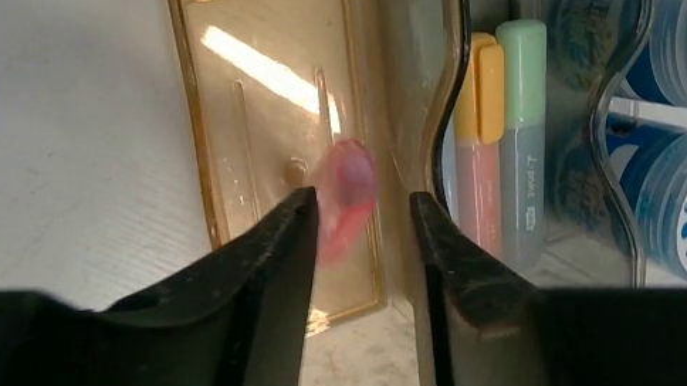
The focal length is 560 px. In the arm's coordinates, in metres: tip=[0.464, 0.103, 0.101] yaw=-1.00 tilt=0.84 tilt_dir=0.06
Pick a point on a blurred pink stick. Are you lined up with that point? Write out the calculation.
Blurred pink stick: at (344, 196)
Spot straight below the gripper: (274, 152)
Gap right in the picture ≈ 0.022 m
Gap up in the picture ≈ -0.016 m
Picture right, in the arm's axes = (cos(yaw), sin(yaw)) = (cos(-1.00), sin(-1.00)) = (0.540, -0.841)
Picture up, in the arm's axes = (-sin(yaw), cos(yaw)) = (0.841, 0.540)
Move = gap right * picture right + gap up * picture up = 0.022 * (0.540, -0.841) + (-0.016) * (0.841, 0.540) = (-0.002, -0.027) m
New position = tip + move = (0.464, 0.103) + (-0.002, -0.027) = (0.462, 0.076) m
Length of the move = sqrt((-0.002)^2 + (-0.027)^2) = 0.027 m
Lined up (within 0.02 m)? 0.027 >= 0.02, so no
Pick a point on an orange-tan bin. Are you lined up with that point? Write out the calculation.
Orange-tan bin: at (246, 50)
Spot straight below the gripper: (274, 152)
Gap right in the picture ≈ -0.011 m
Gap up in the picture ≈ 0.039 m
Picture right, in the arm's axes = (cos(yaw), sin(yaw)) = (cos(-1.00), sin(-1.00)) = (0.540, -0.841)
Picture up, in the arm's axes = (-sin(yaw), cos(yaw)) = (0.841, 0.540)
Move = gap right * picture right + gap up * picture up = -0.011 * (0.540, -0.841) + 0.039 * (0.841, 0.540) = (0.027, 0.030) m
New position = tip + move = (0.464, 0.103) + (0.027, 0.030) = (0.491, 0.133) m
Length of the move = sqrt(0.027^2 + 0.030^2) = 0.040 m
Lined up (within 0.02 m)? 0.040 >= 0.02, so no
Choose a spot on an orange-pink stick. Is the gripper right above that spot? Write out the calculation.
Orange-pink stick: at (479, 151)
Spot straight below the gripper: (274, 152)
Gap right in the picture ≈ 0.082 m
Gap up in the picture ≈ -0.004 m
Picture right, in the arm's axes = (cos(yaw), sin(yaw)) = (cos(-1.00), sin(-1.00)) = (0.540, -0.841)
Picture up, in the arm's axes = (-sin(yaw), cos(yaw)) = (0.841, 0.540)
Move = gap right * picture right + gap up * picture up = 0.082 * (0.540, -0.841) + (-0.004) * (0.841, 0.540) = (0.041, -0.071) m
New position = tip + move = (0.464, 0.103) + (0.041, -0.071) = (0.505, 0.032) m
Length of the move = sqrt(0.041^2 + (-0.071)^2) = 0.082 m
Lined up (within 0.02 m)? 0.082 >= 0.02, so no
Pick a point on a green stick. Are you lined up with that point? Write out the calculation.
Green stick: at (523, 136)
Spot straight below the gripper: (274, 152)
Gap right in the picture ≈ 0.105 m
Gap up in the picture ≈ 0.002 m
Picture right, in the arm's axes = (cos(yaw), sin(yaw)) = (cos(-1.00), sin(-1.00)) = (0.540, -0.841)
Picture up, in the arm's axes = (-sin(yaw), cos(yaw)) = (0.841, 0.540)
Move = gap right * picture right + gap up * picture up = 0.105 * (0.540, -0.841) + 0.002 * (0.841, 0.540) = (0.058, -0.087) m
New position = tip + move = (0.464, 0.103) + (0.058, -0.087) = (0.522, 0.016) m
Length of the move = sqrt(0.058^2 + (-0.087)^2) = 0.105 m
Lined up (within 0.02 m)? 0.105 >= 0.02, so no
